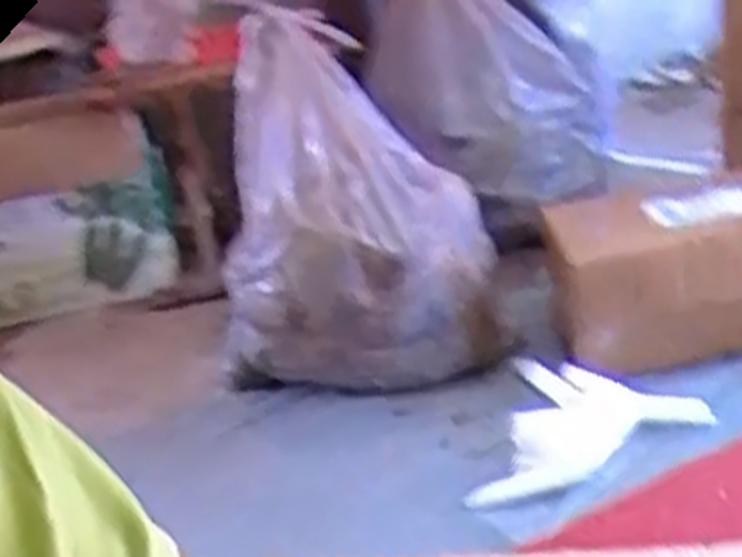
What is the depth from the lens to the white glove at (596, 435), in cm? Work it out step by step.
Opposite edges: (472, 490), (716, 422)
Real span across the view ≈ 27.0 cm
Span in the image = sqrt((716 - 472)^2 + (490 - 422)^2) = 253 px
Focal length ≈ 1300 px
Depth = focal length * real span / span in the image = 1300 * 27.0 / 253 = 138.7 cm
